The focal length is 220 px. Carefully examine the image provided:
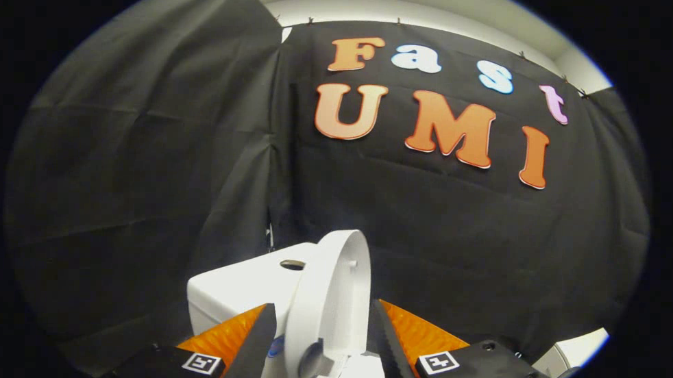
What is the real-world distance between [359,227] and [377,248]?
145 mm

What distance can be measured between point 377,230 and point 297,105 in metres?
0.927

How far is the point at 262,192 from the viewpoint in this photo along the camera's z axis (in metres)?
1.171

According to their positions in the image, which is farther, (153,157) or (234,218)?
(234,218)

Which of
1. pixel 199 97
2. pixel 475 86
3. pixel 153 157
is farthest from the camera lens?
pixel 475 86

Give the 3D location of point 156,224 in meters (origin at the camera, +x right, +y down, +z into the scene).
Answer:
(-0.704, 0.129, 0.662)

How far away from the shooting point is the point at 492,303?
777 millimetres

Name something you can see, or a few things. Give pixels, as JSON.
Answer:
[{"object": "white tank", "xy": [238, 291]}]

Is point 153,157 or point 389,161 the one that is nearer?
point 153,157

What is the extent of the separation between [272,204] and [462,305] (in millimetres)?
1193

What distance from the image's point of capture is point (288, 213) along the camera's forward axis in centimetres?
120.4

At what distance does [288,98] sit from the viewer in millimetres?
1243

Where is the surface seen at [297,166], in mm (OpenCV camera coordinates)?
(-207, -141, 1199)

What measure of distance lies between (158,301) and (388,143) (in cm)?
133.7

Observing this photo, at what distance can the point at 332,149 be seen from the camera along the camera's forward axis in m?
1.139

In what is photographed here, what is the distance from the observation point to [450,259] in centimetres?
89.0

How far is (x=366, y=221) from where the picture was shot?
1045 millimetres

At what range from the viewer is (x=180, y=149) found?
75.9 cm
